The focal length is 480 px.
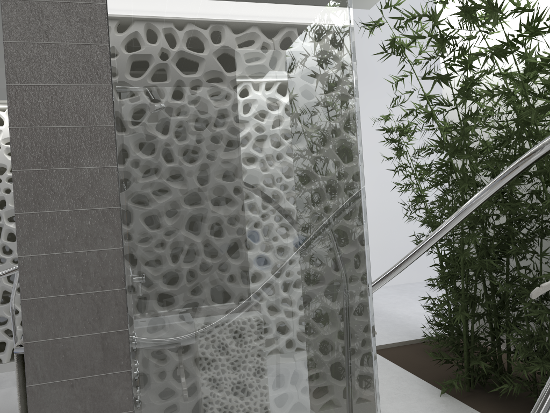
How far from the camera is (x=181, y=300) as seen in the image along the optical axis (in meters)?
1.61

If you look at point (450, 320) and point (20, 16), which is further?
point (450, 320)

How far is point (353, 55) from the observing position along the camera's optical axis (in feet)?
5.91

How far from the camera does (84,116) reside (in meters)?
1.53

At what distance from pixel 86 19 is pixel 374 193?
8.37 metres

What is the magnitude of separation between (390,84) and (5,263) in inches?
296

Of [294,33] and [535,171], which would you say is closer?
[294,33]

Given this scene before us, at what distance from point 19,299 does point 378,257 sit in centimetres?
637

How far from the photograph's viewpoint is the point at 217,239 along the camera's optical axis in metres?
1.65

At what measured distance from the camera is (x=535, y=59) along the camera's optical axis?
11.4 ft

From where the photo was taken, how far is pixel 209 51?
1651 millimetres

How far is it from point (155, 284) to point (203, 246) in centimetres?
20

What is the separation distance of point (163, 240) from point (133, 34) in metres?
0.69

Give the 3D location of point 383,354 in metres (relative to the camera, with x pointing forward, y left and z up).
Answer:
(5.45, -1.24, -1.69)

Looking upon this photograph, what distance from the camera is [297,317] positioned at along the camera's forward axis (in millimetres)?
1720

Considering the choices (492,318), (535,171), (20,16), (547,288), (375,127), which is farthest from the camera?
(375,127)

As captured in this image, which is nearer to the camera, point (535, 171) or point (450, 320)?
point (535, 171)

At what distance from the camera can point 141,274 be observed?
61.9 inches

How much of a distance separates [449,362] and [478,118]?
233 centimetres

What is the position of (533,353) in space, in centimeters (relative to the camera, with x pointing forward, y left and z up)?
(366, -199, -112)

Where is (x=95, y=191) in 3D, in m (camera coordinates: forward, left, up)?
(1.54, 0.58, 0.05)

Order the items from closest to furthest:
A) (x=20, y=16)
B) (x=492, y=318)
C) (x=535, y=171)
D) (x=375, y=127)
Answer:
(x=20, y=16) → (x=535, y=171) → (x=492, y=318) → (x=375, y=127)

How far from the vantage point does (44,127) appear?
1.50 metres
